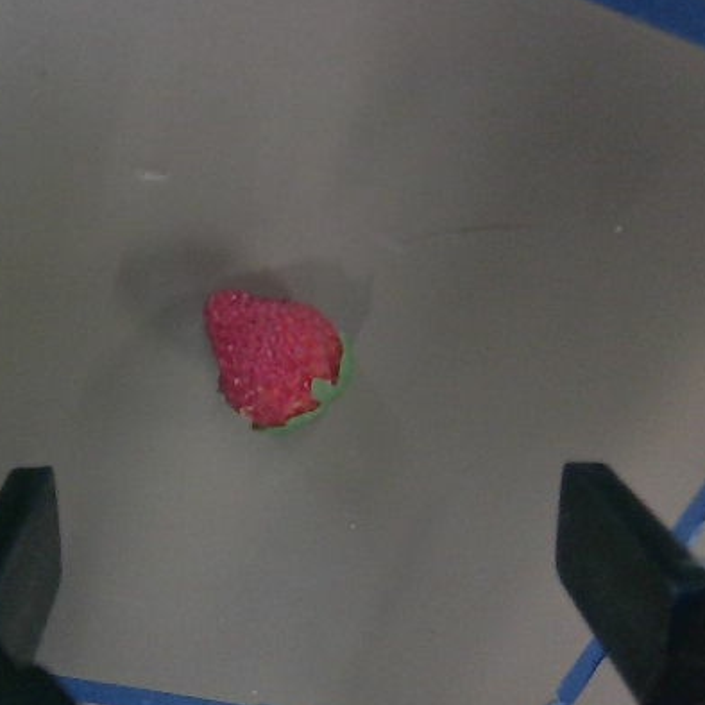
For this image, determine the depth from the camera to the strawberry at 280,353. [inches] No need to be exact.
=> 8 inches
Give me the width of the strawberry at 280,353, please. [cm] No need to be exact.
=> 3 centimetres
